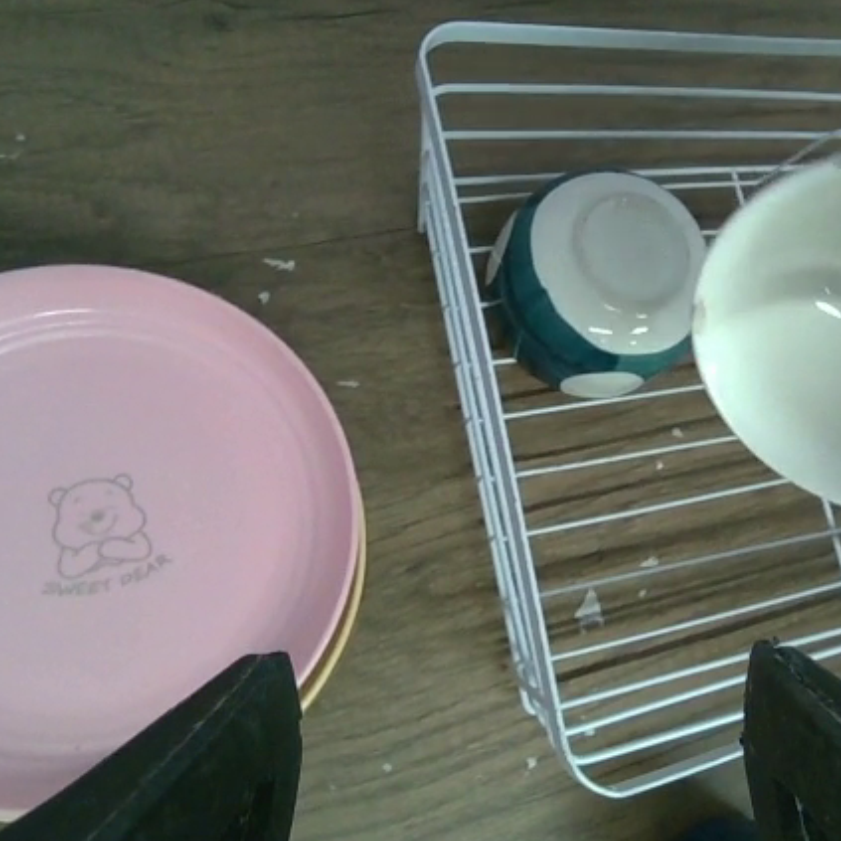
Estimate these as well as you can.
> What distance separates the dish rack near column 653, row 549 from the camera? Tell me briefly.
Approximately 417 mm.
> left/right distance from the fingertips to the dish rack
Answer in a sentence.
That's 72 mm right.
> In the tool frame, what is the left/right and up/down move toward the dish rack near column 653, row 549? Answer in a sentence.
Move the gripper 72 mm right and 170 mm down.
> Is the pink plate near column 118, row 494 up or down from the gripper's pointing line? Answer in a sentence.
Move down.
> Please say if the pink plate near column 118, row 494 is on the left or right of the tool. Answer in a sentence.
Pretty sure it's left.
